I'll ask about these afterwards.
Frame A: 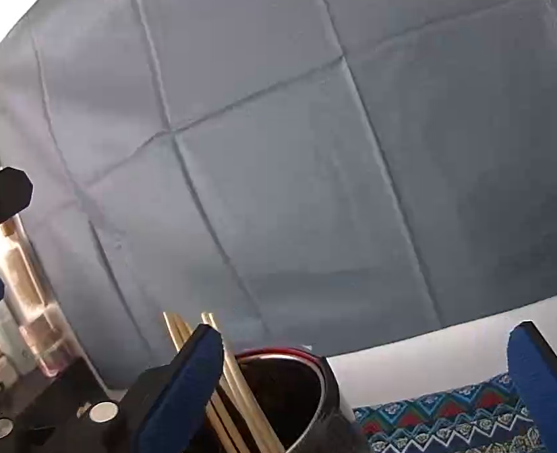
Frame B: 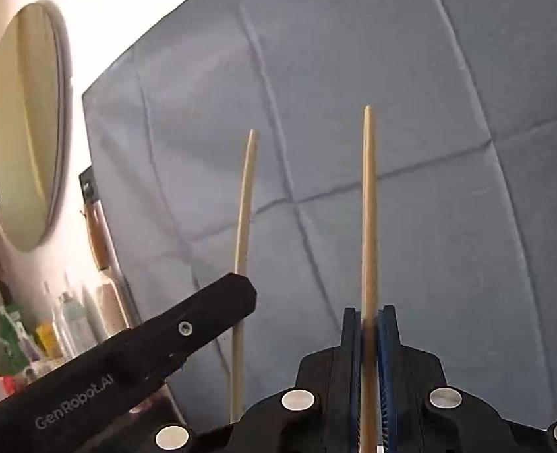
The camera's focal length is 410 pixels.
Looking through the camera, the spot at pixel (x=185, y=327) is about 0.139 meters away.
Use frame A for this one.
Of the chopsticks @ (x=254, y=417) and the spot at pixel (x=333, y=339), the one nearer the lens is the chopsticks @ (x=254, y=417).
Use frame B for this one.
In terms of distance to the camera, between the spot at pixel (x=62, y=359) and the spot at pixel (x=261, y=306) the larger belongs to the spot at pixel (x=62, y=359).
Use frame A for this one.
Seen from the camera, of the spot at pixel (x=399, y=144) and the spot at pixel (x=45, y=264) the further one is the spot at pixel (x=45, y=264).
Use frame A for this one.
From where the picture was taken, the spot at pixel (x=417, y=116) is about 0.353 meters away.
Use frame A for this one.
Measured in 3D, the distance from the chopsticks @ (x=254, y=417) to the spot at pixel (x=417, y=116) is 0.293 meters.
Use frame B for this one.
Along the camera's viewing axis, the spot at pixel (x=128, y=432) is 0.581 meters out.
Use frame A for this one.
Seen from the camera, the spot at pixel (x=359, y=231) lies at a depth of 0.406 meters.
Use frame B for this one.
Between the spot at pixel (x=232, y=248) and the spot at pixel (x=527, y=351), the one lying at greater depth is the spot at pixel (x=232, y=248).
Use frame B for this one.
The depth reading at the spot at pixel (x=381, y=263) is 0.385 meters.
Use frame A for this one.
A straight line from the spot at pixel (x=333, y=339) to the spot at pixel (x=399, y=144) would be 0.234 meters long.
